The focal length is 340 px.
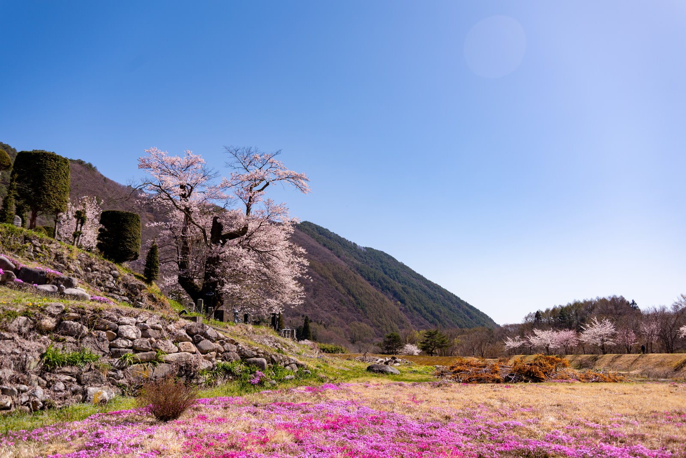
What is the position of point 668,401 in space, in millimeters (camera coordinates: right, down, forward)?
(7285, 3871, 7598)

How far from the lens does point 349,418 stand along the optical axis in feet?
22.6

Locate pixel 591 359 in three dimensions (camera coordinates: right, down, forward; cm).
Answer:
(2612, 1373, 3572)

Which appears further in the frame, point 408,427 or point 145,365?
point 145,365

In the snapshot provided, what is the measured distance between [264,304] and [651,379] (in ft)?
72.8

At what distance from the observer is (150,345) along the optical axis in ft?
27.6

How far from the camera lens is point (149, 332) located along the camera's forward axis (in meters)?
8.73

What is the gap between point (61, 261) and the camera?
13039 mm

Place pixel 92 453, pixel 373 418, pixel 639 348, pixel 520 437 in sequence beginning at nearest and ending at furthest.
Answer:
pixel 92 453 → pixel 520 437 → pixel 373 418 → pixel 639 348

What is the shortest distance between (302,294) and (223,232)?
7.57 m

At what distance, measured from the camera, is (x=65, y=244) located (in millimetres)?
14305

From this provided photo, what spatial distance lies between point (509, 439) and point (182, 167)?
21263mm

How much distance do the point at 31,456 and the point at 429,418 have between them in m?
6.53

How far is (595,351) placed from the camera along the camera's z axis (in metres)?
49.9

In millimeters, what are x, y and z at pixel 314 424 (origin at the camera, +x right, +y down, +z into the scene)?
(-541, 3703, 6438)

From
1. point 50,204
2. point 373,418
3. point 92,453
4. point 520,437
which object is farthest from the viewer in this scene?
point 50,204

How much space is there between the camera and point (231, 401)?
7.85 m

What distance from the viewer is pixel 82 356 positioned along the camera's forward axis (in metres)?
7.05

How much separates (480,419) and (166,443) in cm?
593

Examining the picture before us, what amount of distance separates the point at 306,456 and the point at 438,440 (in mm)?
2317

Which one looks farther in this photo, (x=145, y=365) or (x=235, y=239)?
(x=235, y=239)

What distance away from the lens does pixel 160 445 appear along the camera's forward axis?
4.75m
